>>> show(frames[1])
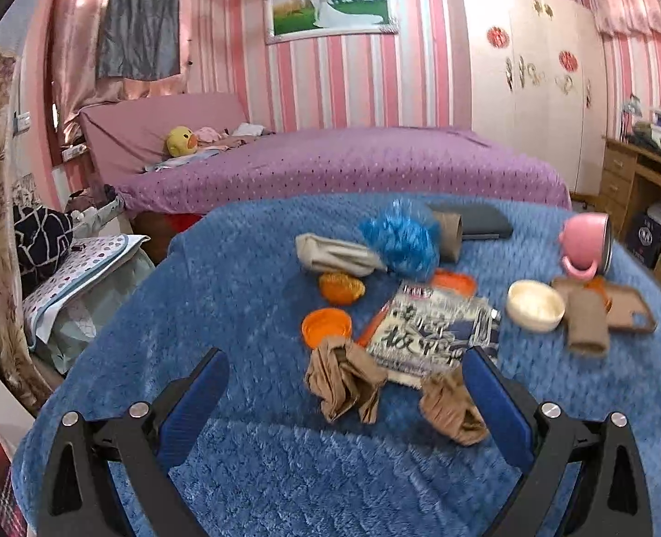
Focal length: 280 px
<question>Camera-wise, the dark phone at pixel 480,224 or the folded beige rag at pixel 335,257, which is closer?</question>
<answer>The folded beige rag</answer>
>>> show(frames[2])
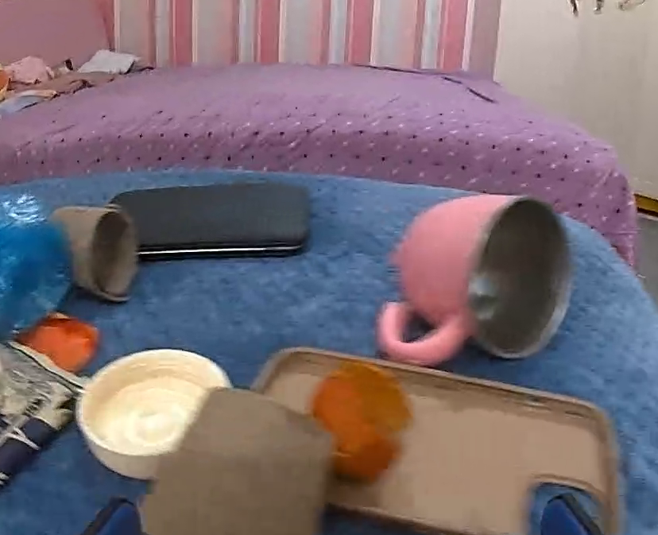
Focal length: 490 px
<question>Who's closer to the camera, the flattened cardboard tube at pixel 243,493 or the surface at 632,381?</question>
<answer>The flattened cardboard tube at pixel 243,493</answer>
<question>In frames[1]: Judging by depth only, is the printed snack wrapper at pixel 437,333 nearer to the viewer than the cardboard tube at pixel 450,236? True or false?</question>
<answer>True</answer>
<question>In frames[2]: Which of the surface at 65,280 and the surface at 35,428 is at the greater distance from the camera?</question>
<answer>The surface at 65,280</answer>
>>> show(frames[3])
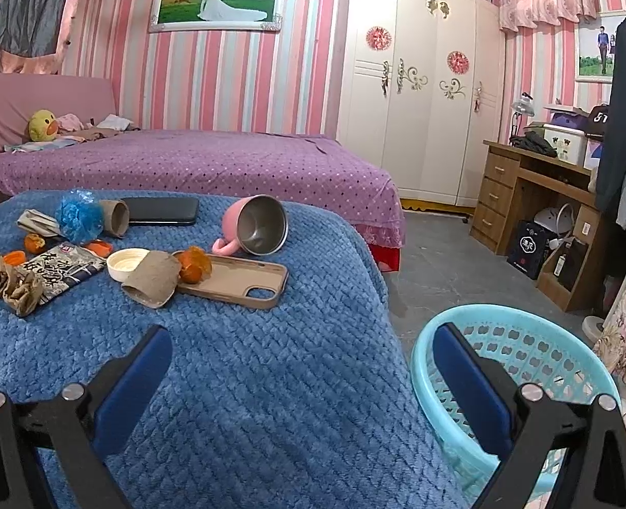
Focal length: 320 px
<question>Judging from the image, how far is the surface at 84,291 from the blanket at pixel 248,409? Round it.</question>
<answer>~22 cm</answer>
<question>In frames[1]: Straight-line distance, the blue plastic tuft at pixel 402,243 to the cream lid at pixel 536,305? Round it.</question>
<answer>~14 cm</answer>
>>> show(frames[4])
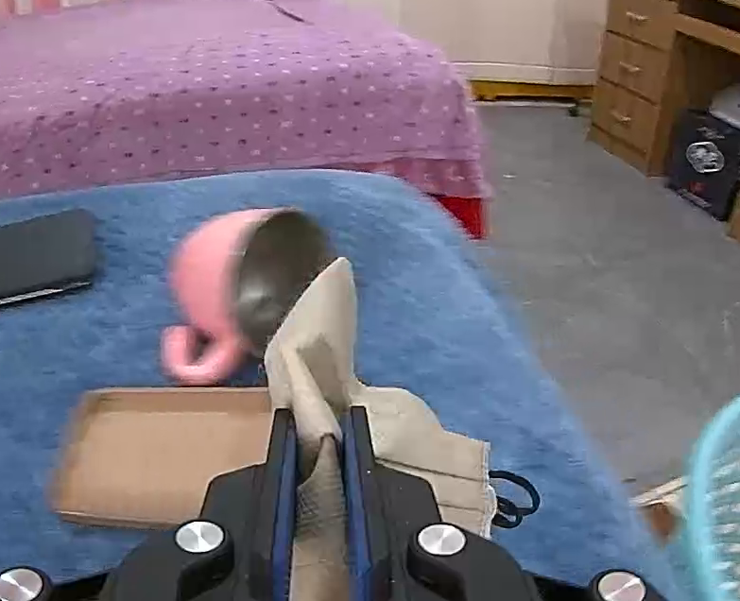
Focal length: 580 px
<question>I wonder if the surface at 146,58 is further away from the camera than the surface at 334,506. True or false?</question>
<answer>True</answer>
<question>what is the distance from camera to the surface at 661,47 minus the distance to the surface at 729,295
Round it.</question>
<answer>~40 cm</answer>
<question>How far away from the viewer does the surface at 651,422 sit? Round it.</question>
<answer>~96 cm</answer>
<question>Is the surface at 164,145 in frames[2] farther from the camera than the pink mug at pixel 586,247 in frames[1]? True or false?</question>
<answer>True</answer>
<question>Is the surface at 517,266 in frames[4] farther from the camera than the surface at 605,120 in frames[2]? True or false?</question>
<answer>False</answer>
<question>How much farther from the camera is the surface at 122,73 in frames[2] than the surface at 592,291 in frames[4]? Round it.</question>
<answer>114 cm</answer>
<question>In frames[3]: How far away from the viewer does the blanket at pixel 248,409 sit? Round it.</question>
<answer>~20 cm</answer>
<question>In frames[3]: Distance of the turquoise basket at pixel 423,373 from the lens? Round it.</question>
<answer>~24 cm</answer>
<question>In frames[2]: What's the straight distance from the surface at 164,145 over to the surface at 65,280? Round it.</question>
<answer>~75 cm</answer>
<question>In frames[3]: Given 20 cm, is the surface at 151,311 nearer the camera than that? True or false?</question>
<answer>False</answer>
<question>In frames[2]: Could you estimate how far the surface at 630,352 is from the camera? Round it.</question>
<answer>~22 cm</answer>
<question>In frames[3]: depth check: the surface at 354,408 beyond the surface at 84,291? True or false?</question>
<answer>False</answer>
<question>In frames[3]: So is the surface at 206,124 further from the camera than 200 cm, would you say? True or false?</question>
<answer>True</answer>
